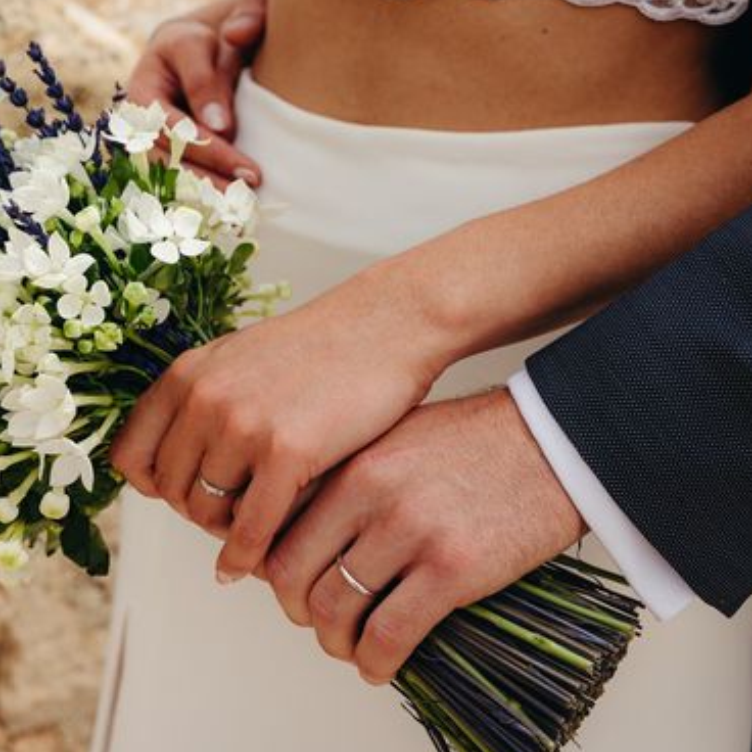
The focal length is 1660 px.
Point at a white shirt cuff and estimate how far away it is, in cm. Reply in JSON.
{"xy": [601, 509], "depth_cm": 66.0}
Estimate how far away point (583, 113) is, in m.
0.807
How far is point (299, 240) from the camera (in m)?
0.857
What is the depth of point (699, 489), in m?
0.648
